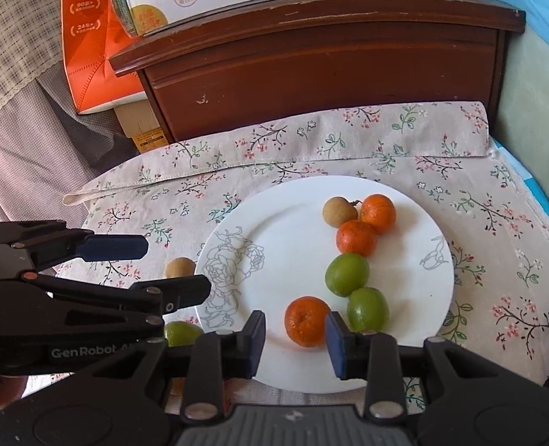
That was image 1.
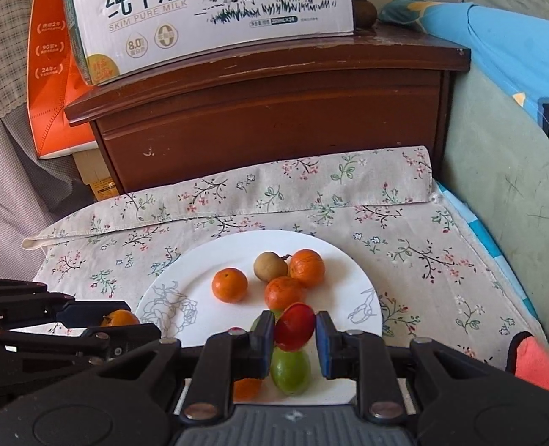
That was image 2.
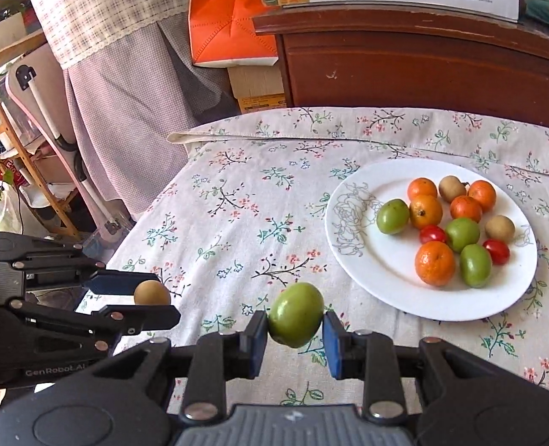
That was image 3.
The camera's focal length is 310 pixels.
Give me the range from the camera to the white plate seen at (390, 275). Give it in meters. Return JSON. {"answer_m": 0.233}
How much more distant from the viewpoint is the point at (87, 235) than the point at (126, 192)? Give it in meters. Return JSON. {"answer_m": 0.180}
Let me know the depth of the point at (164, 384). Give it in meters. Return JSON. {"answer_m": 0.074}
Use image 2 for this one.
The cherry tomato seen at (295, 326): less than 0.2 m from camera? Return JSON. {"answer": true}
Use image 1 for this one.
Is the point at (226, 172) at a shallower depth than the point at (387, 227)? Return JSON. {"answer": false}
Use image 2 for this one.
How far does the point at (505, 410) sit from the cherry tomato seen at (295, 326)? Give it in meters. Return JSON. {"answer_m": 0.099}
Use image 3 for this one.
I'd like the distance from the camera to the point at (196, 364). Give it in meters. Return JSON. {"answer_m": 0.074}
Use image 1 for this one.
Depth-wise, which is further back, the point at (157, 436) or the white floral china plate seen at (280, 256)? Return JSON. {"answer": "white floral china plate seen at (280, 256)"}
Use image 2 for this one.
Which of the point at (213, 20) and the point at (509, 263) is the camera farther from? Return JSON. {"answer": "point at (213, 20)"}
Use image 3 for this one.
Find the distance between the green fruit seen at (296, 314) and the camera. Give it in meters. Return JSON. {"answer_m": 0.133}
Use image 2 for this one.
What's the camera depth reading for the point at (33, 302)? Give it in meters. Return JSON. {"answer_m": 0.151}
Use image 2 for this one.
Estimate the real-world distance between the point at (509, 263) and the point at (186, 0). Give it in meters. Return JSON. {"answer_m": 0.469}
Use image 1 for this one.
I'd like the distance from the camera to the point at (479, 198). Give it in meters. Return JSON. {"answer_m": 0.273}
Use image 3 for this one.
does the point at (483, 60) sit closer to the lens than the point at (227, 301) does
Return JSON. {"answer": false}
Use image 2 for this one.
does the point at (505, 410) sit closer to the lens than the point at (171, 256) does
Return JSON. {"answer": true}
